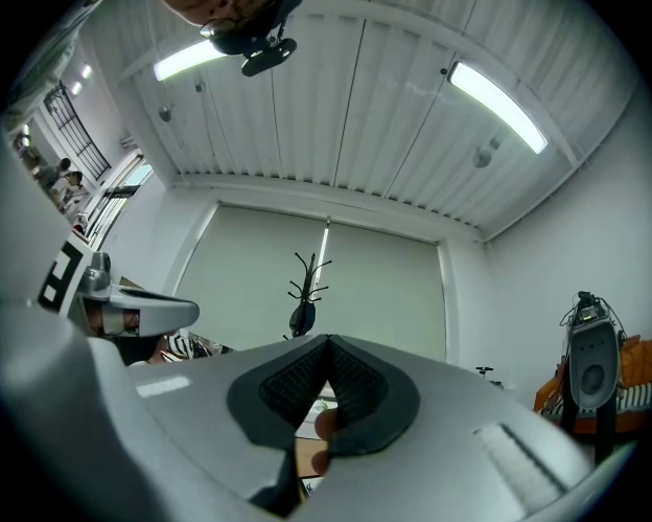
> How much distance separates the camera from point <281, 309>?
160 cm.
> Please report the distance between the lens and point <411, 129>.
112 cm.
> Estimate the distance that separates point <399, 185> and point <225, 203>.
252 cm.
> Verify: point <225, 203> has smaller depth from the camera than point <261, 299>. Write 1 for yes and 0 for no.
0
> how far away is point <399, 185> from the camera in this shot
177 cm.
